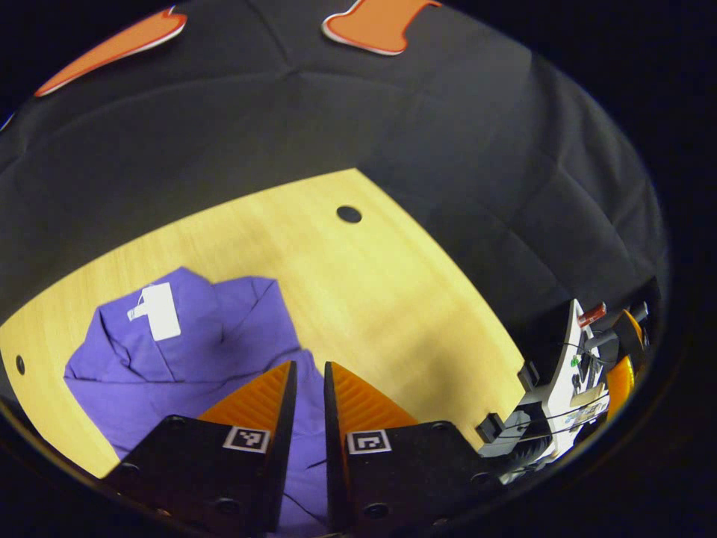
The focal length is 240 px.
range the surface at (360, 386) to the surface at (166, 265): 16 in
the surface at (500, 330) distance from the surface at (271, 295): 22 in
the surface at (271, 295) depth from viewpoint: 14 in
the surface at (252, 348) camera distance: 12 in
estimated depth of the surface at (264, 126): 12 in
